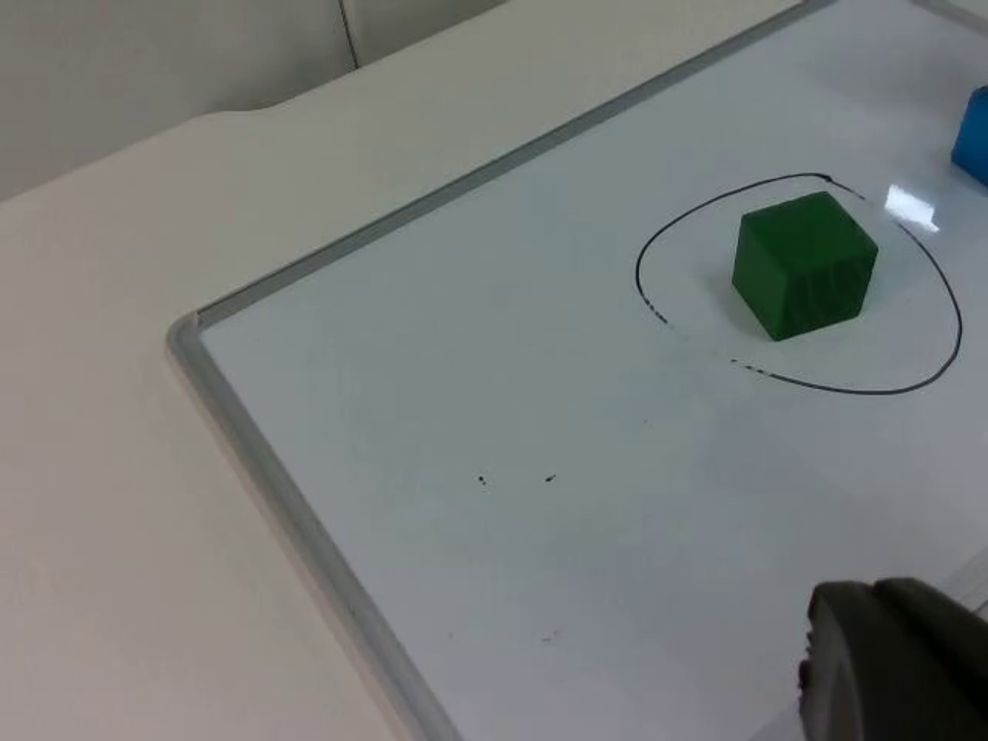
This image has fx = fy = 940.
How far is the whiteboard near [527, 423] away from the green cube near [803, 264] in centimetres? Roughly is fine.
16 cm
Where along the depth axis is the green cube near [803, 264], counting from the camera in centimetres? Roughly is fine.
46 cm
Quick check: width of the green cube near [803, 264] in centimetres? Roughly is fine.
7 cm
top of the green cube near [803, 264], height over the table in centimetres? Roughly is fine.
5 cm
